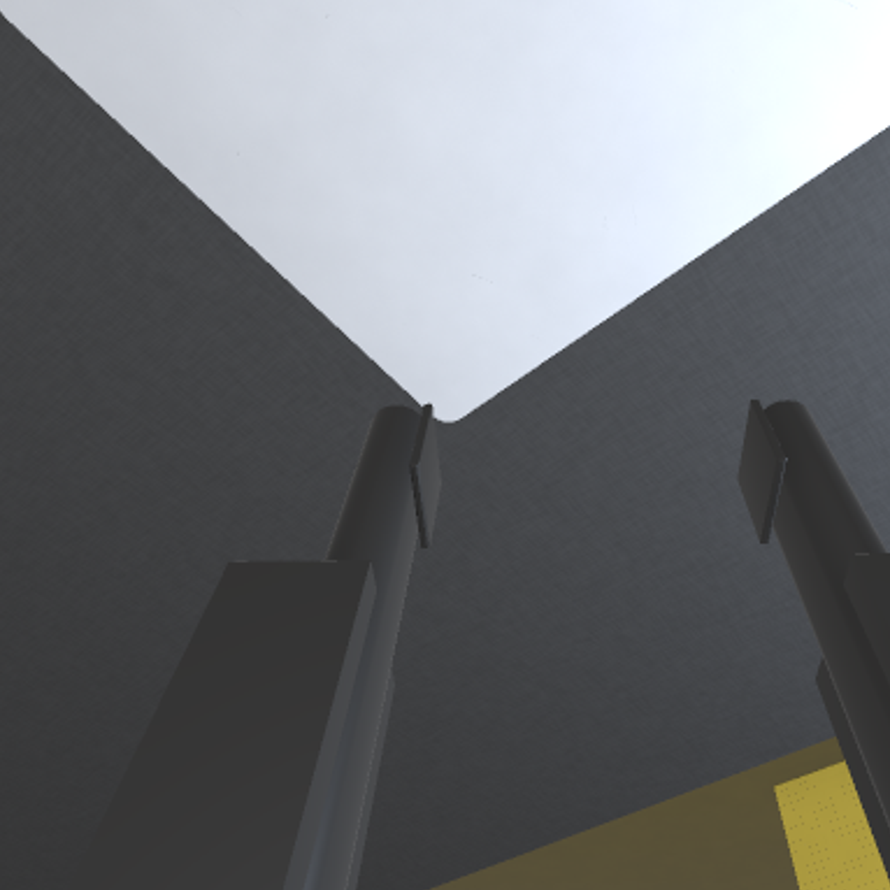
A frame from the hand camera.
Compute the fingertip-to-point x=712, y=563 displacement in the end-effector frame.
Right by 12.3 centimeters; down by 32.6 centimeters; forward by 27.0 centimeters
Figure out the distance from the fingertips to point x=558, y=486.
Approx. 37.0 centimeters
